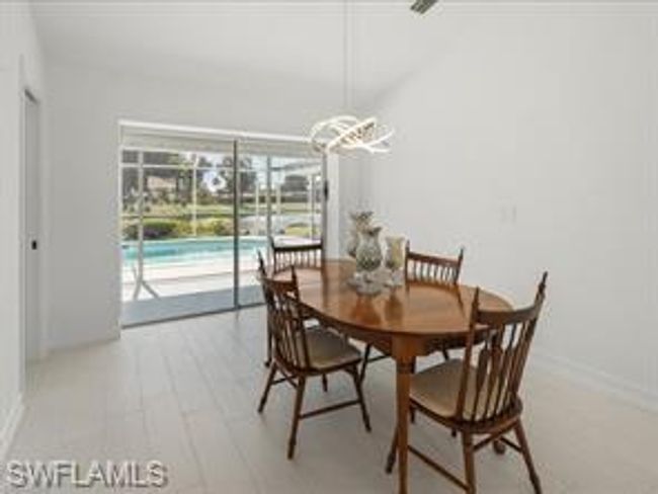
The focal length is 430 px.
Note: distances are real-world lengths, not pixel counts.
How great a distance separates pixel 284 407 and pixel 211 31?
114 inches

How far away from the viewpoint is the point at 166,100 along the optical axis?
13.3 ft

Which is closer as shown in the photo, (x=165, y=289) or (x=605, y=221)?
(x=605, y=221)

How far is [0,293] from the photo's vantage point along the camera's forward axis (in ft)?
7.11

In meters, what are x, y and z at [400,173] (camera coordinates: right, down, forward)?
(0.80, -0.82, 4.81)

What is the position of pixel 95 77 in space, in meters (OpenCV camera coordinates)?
(-1.99, -1.45, 3.68)

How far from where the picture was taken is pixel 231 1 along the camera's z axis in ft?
10.3

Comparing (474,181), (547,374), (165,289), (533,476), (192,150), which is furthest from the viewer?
(165,289)

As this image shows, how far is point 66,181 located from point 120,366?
1.61 m

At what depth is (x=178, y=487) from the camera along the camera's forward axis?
194cm

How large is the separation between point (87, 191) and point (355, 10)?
8.86 feet

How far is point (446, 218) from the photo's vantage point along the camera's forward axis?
167 inches

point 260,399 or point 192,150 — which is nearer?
point 260,399

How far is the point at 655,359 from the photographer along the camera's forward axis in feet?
8.91

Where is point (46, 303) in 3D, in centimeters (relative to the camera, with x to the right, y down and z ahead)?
(-227, 45, 346)

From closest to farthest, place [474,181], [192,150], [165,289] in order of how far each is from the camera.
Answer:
[474,181], [192,150], [165,289]

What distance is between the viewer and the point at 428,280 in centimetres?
295

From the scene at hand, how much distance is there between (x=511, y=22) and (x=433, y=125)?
1.12 m

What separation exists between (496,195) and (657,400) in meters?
1.83

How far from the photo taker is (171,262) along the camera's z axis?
23.0ft

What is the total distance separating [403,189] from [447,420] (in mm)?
3319

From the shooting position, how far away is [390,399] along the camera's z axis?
9.25 ft
